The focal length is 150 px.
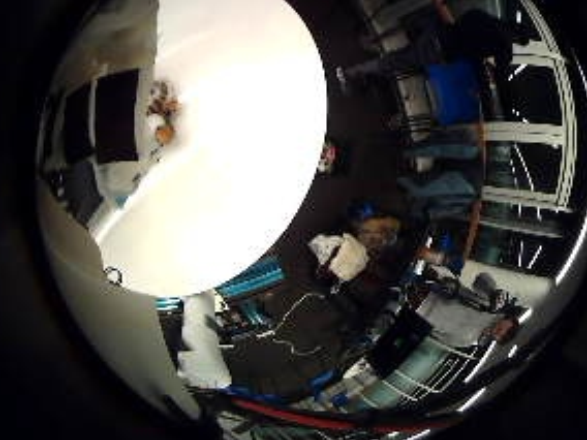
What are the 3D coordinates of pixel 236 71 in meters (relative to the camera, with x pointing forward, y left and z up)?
(0.258, 0.161, 0.345)

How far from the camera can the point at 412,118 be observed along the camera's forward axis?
1.46 meters

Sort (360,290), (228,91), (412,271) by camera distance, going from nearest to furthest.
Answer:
1. (228,91)
2. (412,271)
3. (360,290)

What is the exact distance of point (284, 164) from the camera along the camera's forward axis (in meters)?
0.39

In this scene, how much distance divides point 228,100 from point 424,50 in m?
1.34

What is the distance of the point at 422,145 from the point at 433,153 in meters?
0.11

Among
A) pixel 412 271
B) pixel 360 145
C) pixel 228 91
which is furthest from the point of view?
pixel 360 145

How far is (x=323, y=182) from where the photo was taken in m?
1.30

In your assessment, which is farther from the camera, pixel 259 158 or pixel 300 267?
pixel 300 267

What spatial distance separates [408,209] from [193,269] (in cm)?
260.0

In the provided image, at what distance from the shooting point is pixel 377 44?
976 mm

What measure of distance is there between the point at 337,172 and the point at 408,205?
1582 mm

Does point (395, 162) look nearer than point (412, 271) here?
No

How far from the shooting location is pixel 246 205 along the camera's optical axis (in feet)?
1.29

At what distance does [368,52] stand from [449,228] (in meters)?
2.88

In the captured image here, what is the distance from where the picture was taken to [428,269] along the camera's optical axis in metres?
0.95

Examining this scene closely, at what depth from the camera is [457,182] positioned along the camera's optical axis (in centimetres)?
67.6

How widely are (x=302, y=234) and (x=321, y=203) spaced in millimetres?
317

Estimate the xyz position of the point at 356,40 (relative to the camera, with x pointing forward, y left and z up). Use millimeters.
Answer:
(890, -673, 2042)

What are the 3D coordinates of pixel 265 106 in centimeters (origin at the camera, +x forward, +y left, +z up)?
(31.9, 8.1, 27.4)

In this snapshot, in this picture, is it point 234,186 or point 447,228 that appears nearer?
point 234,186

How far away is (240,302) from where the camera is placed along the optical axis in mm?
555

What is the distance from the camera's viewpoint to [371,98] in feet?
3.98
